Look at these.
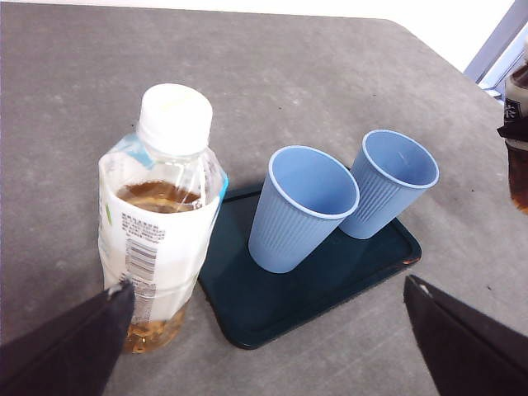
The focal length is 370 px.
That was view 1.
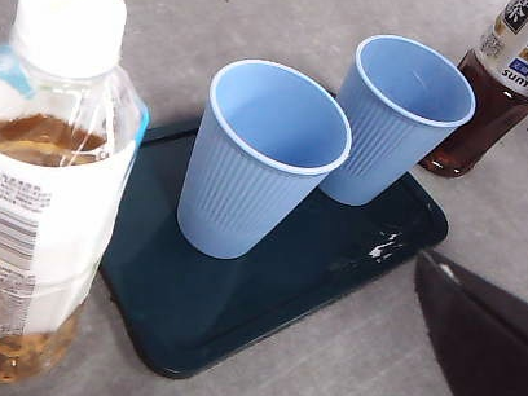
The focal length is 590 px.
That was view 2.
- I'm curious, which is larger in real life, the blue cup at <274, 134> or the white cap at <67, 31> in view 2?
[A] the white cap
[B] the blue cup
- [B] the blue cup
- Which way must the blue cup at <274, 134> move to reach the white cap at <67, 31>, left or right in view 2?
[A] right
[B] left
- [B] left
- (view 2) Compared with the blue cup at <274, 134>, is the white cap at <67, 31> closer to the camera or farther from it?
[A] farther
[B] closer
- [B] closer
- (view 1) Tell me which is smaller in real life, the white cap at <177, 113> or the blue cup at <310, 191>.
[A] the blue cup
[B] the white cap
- [B] the white cap
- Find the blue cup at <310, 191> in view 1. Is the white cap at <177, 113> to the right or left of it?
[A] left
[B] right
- [A] left
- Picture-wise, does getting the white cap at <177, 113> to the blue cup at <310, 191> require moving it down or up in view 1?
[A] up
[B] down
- [B] down
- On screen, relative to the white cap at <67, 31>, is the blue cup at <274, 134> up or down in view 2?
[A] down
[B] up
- [A] down
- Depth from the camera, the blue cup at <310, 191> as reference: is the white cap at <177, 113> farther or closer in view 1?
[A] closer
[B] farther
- [A] closer
